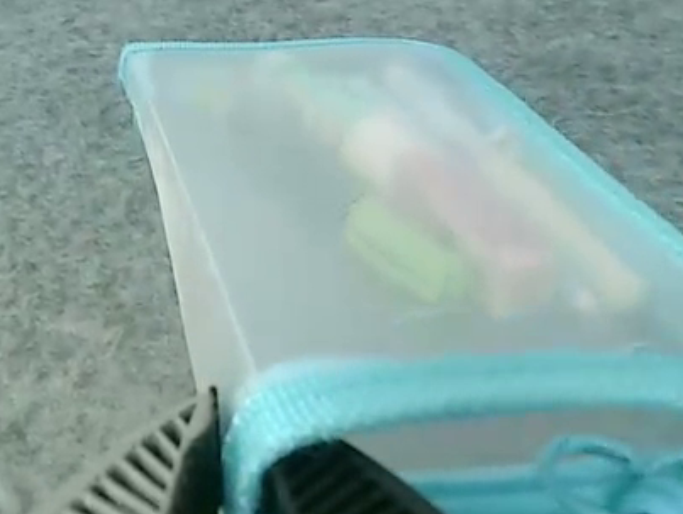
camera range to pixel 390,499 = 100 millimetres
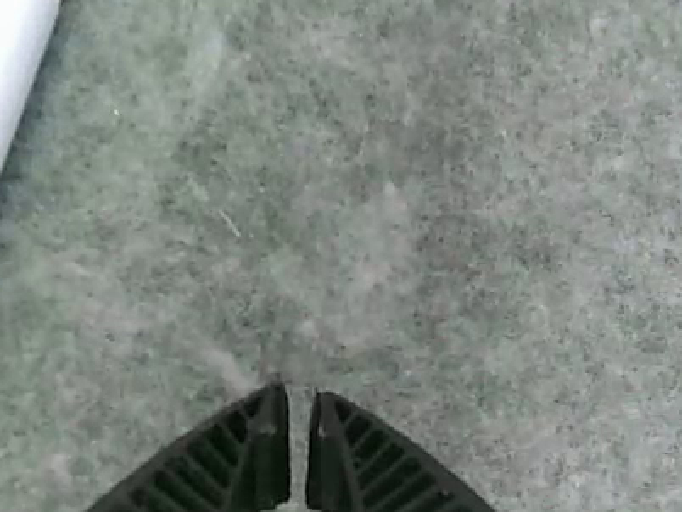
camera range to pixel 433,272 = 156 millimetres
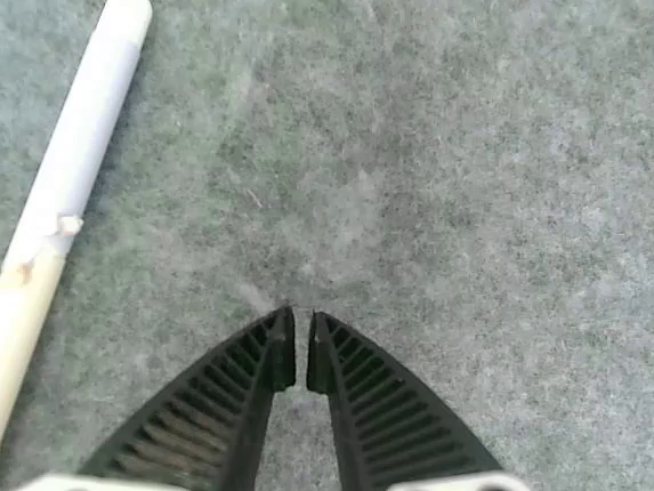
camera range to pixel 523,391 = 162 millimetres
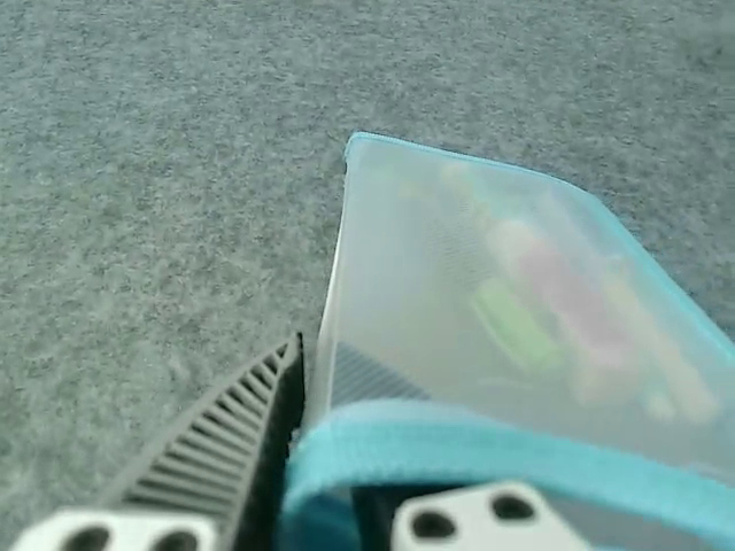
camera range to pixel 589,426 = 170 millimetres
